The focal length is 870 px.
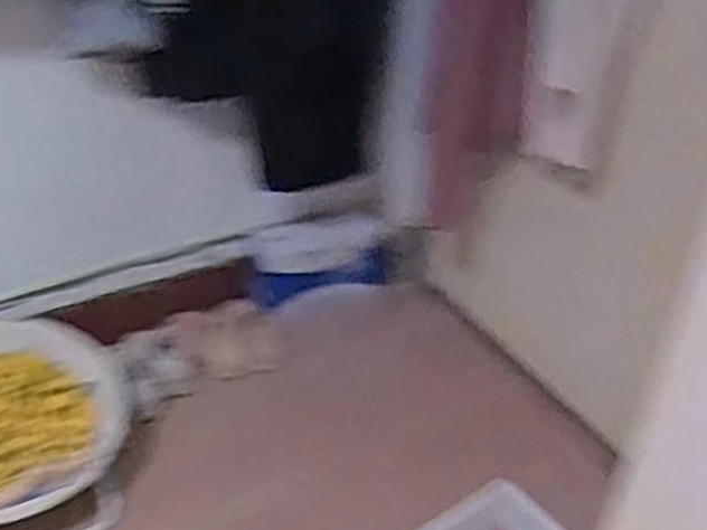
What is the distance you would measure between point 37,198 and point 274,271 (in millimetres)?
554

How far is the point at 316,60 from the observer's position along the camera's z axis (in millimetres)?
1942

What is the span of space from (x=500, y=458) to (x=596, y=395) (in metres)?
0.245

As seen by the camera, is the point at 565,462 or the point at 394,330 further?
the point at 394,330

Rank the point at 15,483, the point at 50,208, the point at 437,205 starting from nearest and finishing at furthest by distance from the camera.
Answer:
the point at 15,483, the point at 50,208, the point at 437,205

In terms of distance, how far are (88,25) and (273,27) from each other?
494 millimetres

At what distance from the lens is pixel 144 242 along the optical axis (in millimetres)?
1896

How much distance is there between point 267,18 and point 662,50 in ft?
2.763

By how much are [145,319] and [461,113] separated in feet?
2.683

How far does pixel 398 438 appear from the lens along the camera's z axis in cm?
187.5

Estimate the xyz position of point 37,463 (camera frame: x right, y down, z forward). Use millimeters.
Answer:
(-569, 359, 1570)

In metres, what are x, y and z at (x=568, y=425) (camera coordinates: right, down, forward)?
(0.461, 0.343, 1.833)

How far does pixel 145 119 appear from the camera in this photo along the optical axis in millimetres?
1799

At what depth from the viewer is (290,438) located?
1854 millimetres

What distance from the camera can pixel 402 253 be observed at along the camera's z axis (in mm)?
2053

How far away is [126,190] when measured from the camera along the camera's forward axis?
1.834m

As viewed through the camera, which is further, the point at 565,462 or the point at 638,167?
the point at 565,462

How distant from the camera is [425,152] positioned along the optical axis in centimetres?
191.5

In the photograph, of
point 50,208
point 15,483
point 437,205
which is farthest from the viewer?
point 437,205

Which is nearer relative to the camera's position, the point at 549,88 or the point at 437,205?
the point at 549,88

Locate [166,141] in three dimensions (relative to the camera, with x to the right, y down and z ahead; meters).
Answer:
(-0.386, -0.253, 1.842)

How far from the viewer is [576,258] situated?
1755 mm

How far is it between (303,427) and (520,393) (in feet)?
1.600
